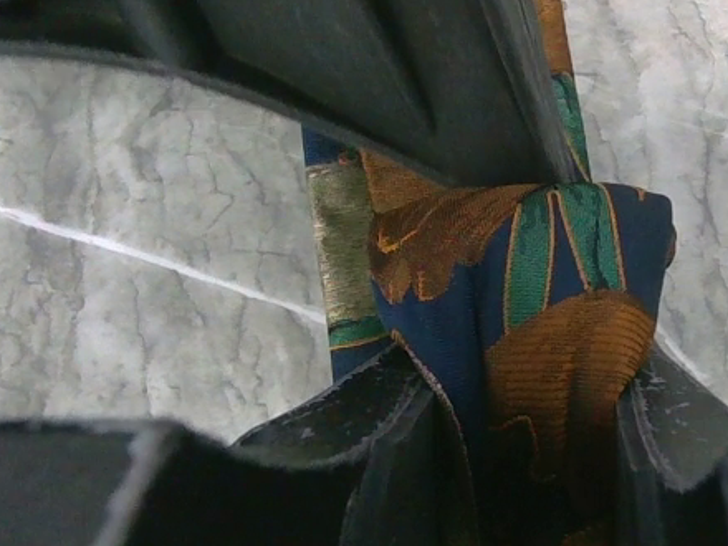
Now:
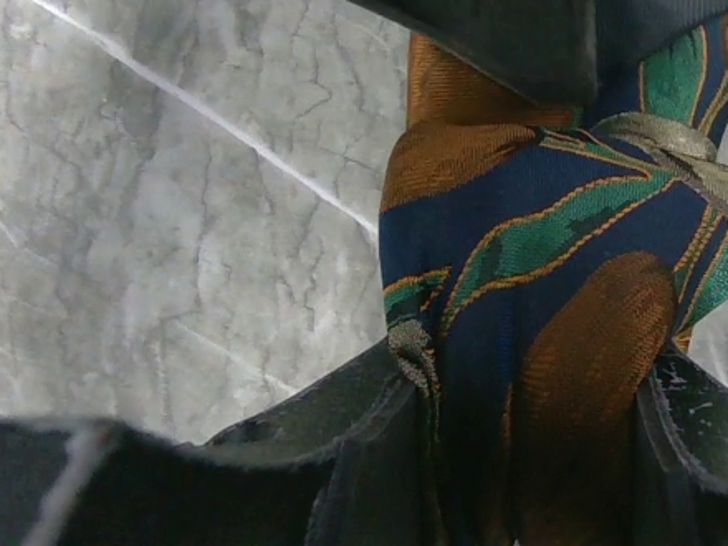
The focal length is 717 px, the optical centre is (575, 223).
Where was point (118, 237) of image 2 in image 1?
[68, 391]
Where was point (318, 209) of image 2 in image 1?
[247, 307]
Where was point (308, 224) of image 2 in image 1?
[241, 324]
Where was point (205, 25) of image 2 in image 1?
[105, 171]
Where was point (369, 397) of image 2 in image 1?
on the gripper
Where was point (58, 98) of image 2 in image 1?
out of view
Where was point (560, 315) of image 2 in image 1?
moved
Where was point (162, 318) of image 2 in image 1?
hidden
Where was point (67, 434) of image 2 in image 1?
on the gripper
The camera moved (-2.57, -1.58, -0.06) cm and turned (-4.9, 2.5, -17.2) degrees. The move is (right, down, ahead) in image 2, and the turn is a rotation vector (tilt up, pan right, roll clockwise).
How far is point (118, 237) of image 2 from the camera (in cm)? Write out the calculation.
Match in image 1: (68, 391)
Lens distortion: too large to triangulate
Depth ≈ 16.3 cm
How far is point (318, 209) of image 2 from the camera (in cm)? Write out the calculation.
Match in image 1: (247, 307)
Lens distortion: small
With the camera's turn undone = (247, 307) rotated by (4.9, -2.5, 17.2) degrees = (208, 140)
Disparity in x = 208 − 318 = -110 px
Pixels from centre = 208 − 575 = -367 px
Depth = (focal length × move right − pixels from centre × move ahead) / disparity = (717 × (-2.57) − (-367) × (-0.06)) / (-110) = (-1842.69 − 22.02) / (-110) = -1864.71 / (-110) = 17.0 cm
